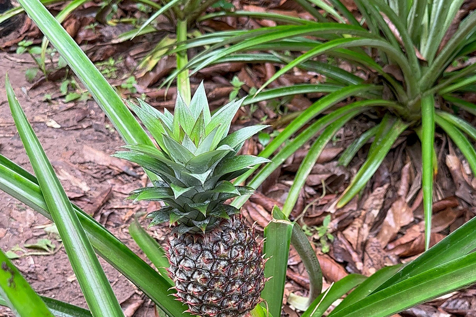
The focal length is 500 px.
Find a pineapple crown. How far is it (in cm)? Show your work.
Position in the image: (192, 161)
Edges: (193, 232), (201, 83)
Apparent span = √((201 - 193)² + (232 - 83)²) = 149 px
True span ≈ 16.4 cm
Depth = focal length · true span / apparent span = 500 · 16.4 / 149 = 55.0 cm
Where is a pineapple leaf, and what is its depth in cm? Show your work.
Position in the image: (149, 165)
Edges: (116, 151), (181, 182)
Apparent span = √((181 - 116)² + (182 - 151)²) = 72 px
True span ≈ 7.8 cm
Depth = focal length · true span / apparent span = 500 · 7.8 / 72 = 54.2 cm
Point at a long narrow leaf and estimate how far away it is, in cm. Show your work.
Position in the image: (301, 142)
Edges: (232, 203), (385, 100)
Apparent span = √((385 - 232)² + (203 - 100)²) = 184 px
True span ≈ 31.3 cm
Depth = focal length · true span / apparent span = 500 · 31.3 / 184 = 85.1 cm
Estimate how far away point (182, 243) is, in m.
0.567
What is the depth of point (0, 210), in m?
0.938
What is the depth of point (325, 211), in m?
0.973
